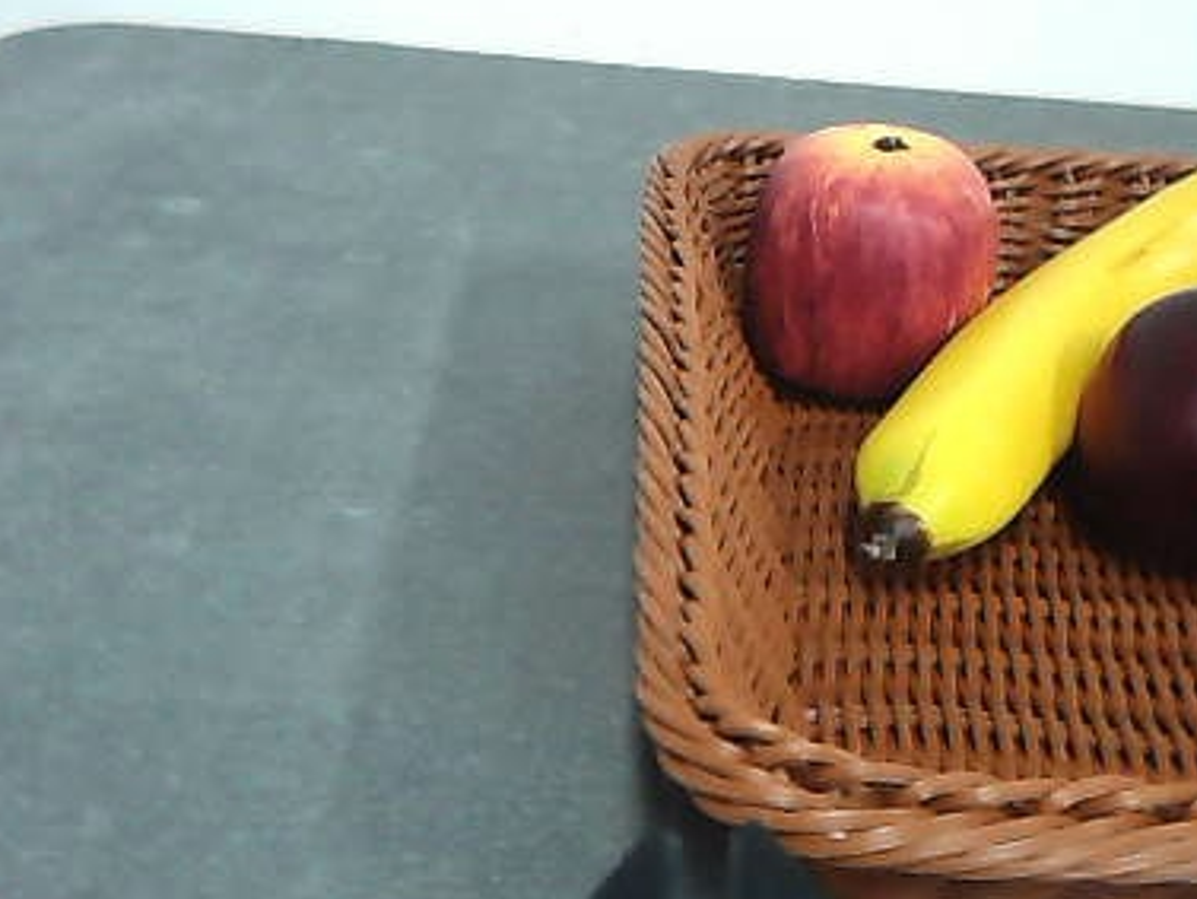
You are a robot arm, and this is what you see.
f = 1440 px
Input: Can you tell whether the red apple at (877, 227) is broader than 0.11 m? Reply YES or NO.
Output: NO
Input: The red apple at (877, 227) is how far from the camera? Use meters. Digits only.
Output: 0.370
